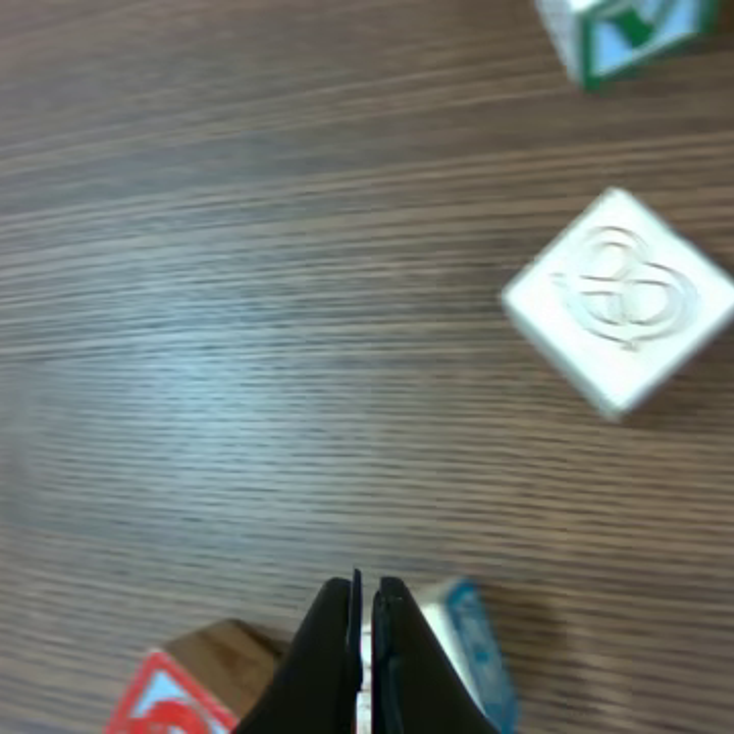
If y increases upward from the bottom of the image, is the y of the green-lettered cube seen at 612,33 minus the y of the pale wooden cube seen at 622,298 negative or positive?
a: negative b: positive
b
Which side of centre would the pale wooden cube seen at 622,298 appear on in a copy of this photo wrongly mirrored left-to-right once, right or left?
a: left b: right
a
